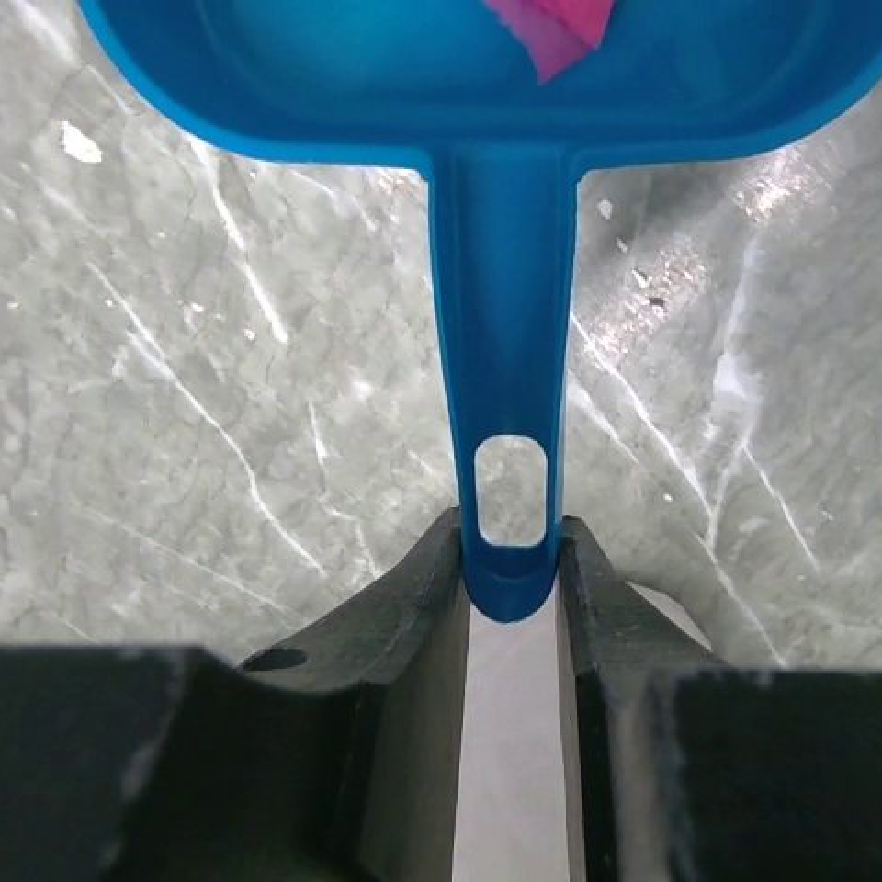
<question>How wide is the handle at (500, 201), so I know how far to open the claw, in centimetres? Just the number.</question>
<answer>1.8</answer>
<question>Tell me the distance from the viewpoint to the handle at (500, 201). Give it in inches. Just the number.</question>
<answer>4.0</answer>
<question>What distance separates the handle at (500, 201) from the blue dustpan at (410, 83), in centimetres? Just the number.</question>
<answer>3.0</answer>
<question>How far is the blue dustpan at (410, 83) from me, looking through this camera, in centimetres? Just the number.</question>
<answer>11.4</answer>
